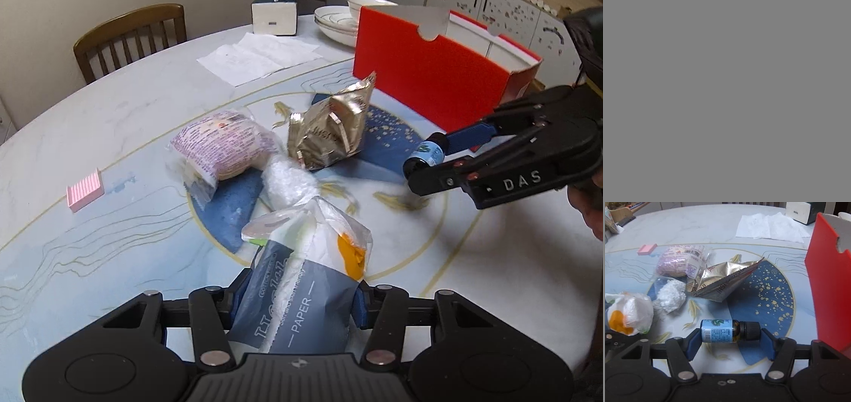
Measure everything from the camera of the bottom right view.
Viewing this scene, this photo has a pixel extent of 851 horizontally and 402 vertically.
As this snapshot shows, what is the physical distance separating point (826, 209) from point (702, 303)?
129.0cm

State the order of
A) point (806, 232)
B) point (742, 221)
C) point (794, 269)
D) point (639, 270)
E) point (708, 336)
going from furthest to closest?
point (742, 221) > point (806, 232) > point (639, 270) > point (794, 269) > point (708, 336)

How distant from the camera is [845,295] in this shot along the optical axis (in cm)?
12.0

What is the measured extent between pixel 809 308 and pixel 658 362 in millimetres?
224

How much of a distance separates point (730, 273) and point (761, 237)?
0.193 m

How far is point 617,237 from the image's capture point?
44.0 centimetres

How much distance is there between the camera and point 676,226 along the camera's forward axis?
0.406 m

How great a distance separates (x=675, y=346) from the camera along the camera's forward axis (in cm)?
8.7

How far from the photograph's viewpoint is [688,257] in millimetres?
237

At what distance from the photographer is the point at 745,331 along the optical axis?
0.135m

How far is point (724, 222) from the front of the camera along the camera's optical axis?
392mm

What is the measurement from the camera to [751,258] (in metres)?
0.283

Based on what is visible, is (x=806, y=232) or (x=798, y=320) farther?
(x=806, y=232)

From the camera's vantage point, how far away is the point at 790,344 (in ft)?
0.285

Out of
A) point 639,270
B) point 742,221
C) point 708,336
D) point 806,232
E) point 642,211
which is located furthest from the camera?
point 642,211

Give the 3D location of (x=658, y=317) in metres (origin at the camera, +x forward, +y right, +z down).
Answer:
(0.213, -0.104, 0.024)

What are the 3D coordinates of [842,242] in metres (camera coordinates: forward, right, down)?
(0.208, 0.212, -0.109)

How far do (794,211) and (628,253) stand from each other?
19.84 inches

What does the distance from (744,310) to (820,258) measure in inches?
5.48

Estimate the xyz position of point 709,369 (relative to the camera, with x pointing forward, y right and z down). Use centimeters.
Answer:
(16.5, -2.2, 7.9)

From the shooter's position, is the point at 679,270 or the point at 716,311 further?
the point at 679,270

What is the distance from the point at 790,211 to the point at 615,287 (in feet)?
1.700
